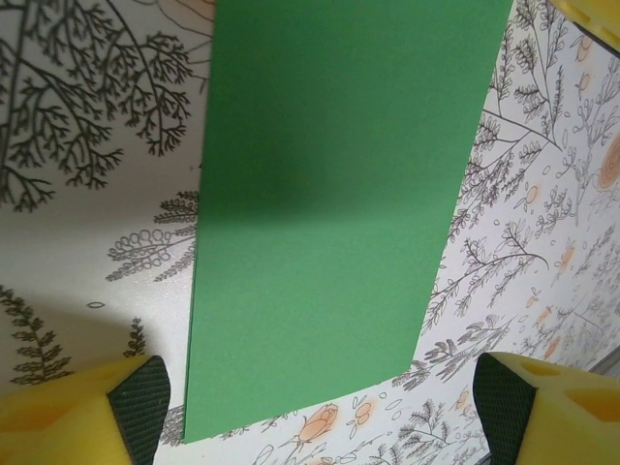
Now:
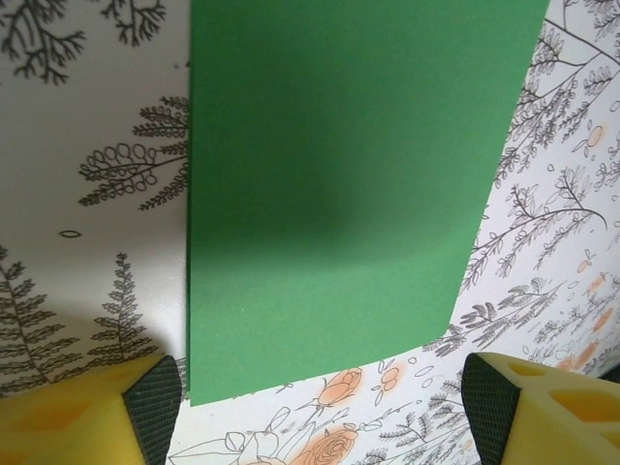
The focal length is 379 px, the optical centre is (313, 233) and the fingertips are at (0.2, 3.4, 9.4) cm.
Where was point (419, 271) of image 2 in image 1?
[384, 316]
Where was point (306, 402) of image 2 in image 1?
[288, 439]
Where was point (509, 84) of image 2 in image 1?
[458, 150]
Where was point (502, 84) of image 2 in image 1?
[453, 151]
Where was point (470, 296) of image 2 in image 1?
[432, 335]
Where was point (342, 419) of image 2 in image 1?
[320, 454]
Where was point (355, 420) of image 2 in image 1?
[331, 454]
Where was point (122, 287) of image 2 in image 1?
[135, 346]
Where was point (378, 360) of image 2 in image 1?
[351, 395]
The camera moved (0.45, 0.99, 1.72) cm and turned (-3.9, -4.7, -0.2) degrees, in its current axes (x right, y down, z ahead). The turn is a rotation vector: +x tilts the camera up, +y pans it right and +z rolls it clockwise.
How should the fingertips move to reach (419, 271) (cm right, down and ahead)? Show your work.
Match in image 1: (384, 316)
Lens distortion: small
Corrected for the turn = (384, 316) rotated by (3.9, 4.7, 0.2) degrees = (415, 291)
Parallax in y = 291 - 271 = 20 px
Pixels from centre = 291 - 233 = 58 px
Depth = (focal length * move down - pixels from centre * move ahead) / parallax = (379 * 0.99 - 58 * 1.72) / 20 = (375.21 - 99.76) / 20 = 275.45 / 20 = 13.8 cm
Right of the camera = (x - centre x) * depth / focal length = (419 - 313) * 13.8 / 379 = 3.9 cm
Down from the camera = (y - centre y) * depth / focal length = (271 - 233) * 13.8 / 379 = 1.4 cm
Offset = (right, down, depth) - fingertips = (3.9, 1.4, 13.8) - (0.2, 3.4, 9.4) = (3.7, -2.0, 4.4) cm
Between the fingers? no
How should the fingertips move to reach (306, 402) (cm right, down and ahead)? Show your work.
Match in image 1: (288, 439)
Lens distortion: small
Corrected for the turn = (288, 439) rotated by (3.9, 4.7, 0.2) degrees = (319, 406)
Parallax in x = 319 - 306 = 13 px
Pixels from centre = 319 - 313 = 6 px
Depth = (focal length * move right - pixels from centre * move ahead) / parallax = (379 * 0.45 - 6 * 1.72) / 13 = (170.55 - 10.32) / 13 = 160.23 / 13 = 12.3 cm
Right of the camera = (x - centre x) * depth / focal length = (306 - 313) * 12.3 / 379 = -0.2 cm
Down from the camera = (y - centre y) * depth / focal length = (402 - 233) * 12.3 / 379 = 5.5 cm
Offset = (right, down, depth) - fingertips = (-0.2, 5.5, 12.3) - (0.2, 3.4, 9.4) = (-0.4, 2.1, 2.9) cm
Between the fingers? no
